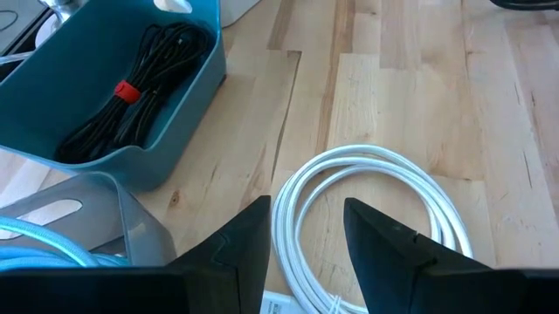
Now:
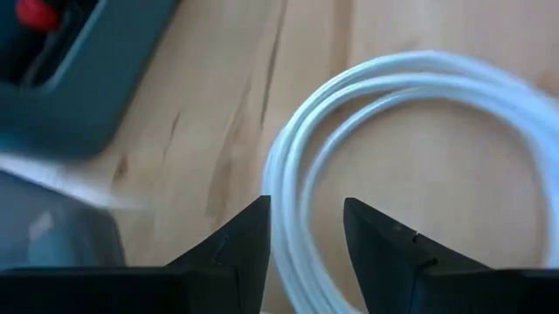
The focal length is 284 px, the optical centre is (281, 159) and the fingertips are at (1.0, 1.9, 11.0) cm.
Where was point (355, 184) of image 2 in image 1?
[328, 218]
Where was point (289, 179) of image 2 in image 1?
[290, 212]
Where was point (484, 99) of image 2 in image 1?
[400, 177]
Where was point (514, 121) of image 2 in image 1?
[417, 190]
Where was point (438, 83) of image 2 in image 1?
[377, 163]
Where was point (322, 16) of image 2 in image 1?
[313, 114]
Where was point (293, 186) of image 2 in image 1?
[292, 216]
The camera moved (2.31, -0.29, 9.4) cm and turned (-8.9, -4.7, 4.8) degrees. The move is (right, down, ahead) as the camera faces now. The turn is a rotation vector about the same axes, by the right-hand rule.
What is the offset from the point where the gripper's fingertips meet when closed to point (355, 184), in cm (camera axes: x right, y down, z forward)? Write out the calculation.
Match in image 1: (328, 218)
Lens distortion: small, but the parallax is too slight for a reliable depth
Depth ≈ 13.7 cm
Right of the camera = (x - centre x) × depth / focal length = (355 - 281) × 13.7 / 284 = 3.6 cm
Down from the camera = (y - centre y) × depth / focal length = (184 - 159) × 13.7 / 284 = 1.2 cm
From the fingertips = (right, down, depth) - fingertips = (3.6, 1.2, 13.7) - (1.0, 1.9, 11.0) = (2.6, -0.7, 2.7) cm
Between the fingers? no
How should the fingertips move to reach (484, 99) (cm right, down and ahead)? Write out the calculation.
Match in image 1: (400, 177)
Lens distortion: small
Corrected for the turn = (400, 177) rotated by (8.9, 4.7, -4.8) degrees = (428, 121)
Disparity in x = 428 - 484 = -56 px
Pixels from centre = 428 - 281 = 147 px
Depth = (focal length × move right - pixels from centre × move ahead) / disparity = (284 × 2.31 - 147 × 9.4) / (-56) = (656.04 - 1381.8) / (-56) = -725.76 / (-56) = 13.0 cm
Right of the camera = (x - centre x) × depth / focal length = (484 - 281) × 13.0 / 284 = 9.3 cm
Down from the camera = (y - centre y) × depth / focal length = (99 - 159) × 13.0 / 284 = -2.7 cm
From the fingertips = (right, down, depth) - fingertips = (9.3, -2.7, 13.0) - (1.0, 1.9, 11.0) = (8.3, -4.6, 2.0) cm
Between the fingers? no
